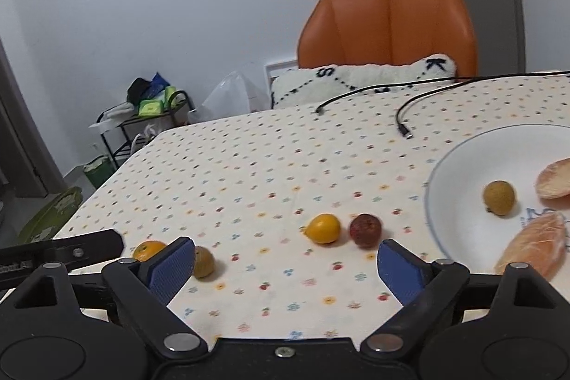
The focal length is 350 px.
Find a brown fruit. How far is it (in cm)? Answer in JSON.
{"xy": [366, 229], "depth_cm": 25.0}
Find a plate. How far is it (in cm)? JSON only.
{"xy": [474, 237], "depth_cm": 22.1}
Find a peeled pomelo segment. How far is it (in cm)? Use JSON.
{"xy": [538, 246], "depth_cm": 17.2}
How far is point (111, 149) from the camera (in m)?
2.135
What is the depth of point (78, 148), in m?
2.464
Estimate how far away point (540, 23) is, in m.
1.165
